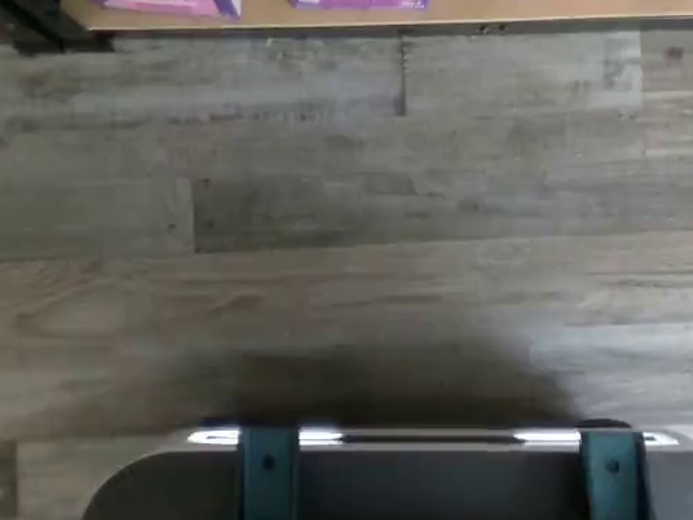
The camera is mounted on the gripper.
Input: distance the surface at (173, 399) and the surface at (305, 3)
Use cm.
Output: My estimate is 44.5 centimeters.
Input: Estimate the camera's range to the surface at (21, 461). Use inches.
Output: I'd say 36.1 inches.
